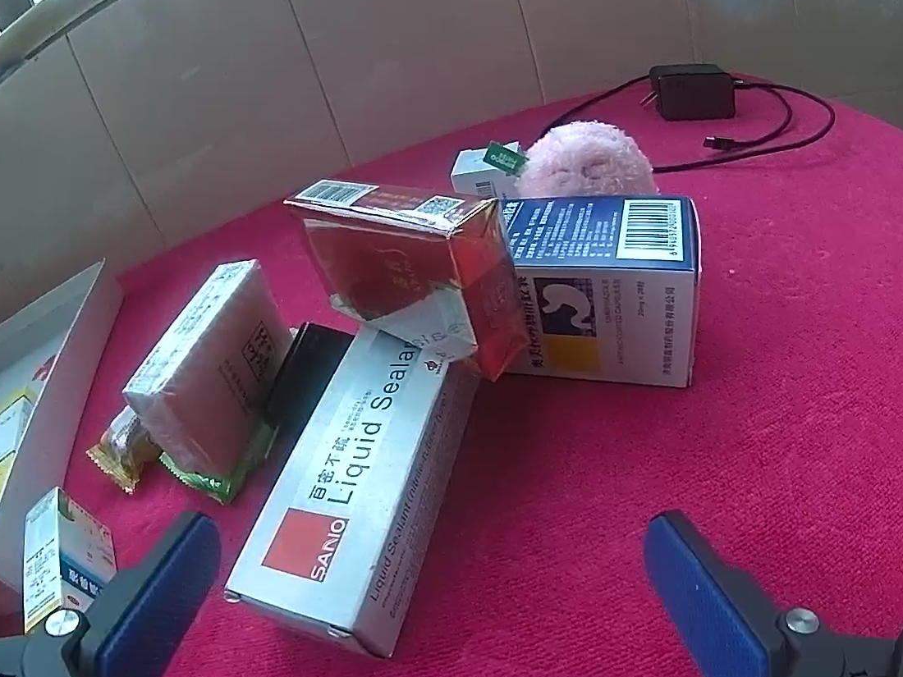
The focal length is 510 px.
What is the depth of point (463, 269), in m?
0.129
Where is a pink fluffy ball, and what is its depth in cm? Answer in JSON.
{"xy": [582, 156], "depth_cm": 17.7}
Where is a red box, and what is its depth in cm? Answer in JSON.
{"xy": [413, 263], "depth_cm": 13.9}
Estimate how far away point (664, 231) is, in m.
0.151
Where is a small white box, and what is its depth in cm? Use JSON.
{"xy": [331, 560], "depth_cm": 12.6}
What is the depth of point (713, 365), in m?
0.170
